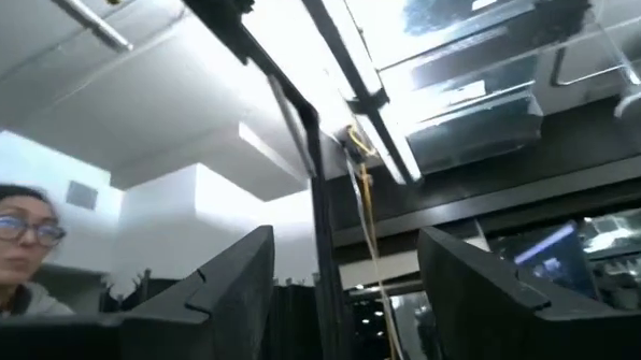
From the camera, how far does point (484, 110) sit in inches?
133.42

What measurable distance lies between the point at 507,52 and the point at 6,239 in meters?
3.104

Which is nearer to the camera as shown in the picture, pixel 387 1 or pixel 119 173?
pixel 387 1

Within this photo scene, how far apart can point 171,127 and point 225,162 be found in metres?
0.724

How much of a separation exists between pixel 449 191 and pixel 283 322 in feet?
8.345

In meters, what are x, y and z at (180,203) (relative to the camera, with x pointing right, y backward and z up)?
(-1.399, -3.472, -0.236)

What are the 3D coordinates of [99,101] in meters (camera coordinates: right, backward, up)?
(-1.754, -2.739, 0.623)

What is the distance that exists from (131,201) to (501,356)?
4098mm

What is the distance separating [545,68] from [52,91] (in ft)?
13.384

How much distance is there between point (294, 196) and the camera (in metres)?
4.229

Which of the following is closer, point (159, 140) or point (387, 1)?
point (387, 1)

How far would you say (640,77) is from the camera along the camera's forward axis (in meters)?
3.246

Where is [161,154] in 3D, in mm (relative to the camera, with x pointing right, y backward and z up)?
(-1596, -3498, 260)

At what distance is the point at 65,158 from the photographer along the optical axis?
10.710 feet

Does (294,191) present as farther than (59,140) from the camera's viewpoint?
Yes

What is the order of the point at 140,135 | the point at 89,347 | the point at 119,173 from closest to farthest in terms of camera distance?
1. the point at 89,347
2. the point at 140,135
3. the point at 119,173

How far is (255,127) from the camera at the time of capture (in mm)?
3413

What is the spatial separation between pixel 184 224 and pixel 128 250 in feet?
1.986

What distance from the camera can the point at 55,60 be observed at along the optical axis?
233.4 centimetres

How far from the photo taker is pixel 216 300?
6.3 cm

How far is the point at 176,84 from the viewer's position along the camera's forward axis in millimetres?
2748

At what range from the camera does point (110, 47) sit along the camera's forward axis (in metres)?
2.326

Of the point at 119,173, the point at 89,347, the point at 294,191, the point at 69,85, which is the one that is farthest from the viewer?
the point at 294,191
